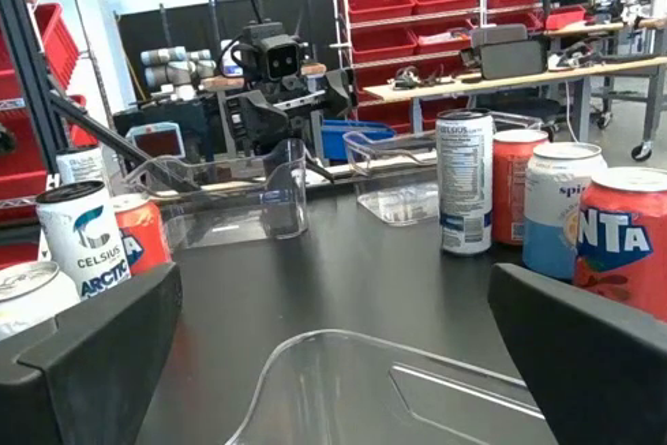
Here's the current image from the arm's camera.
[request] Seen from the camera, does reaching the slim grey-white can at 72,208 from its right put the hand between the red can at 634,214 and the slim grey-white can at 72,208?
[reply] yes
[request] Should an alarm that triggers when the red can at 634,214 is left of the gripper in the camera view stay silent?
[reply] yes
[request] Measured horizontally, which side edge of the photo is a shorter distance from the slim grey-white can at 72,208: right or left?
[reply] left
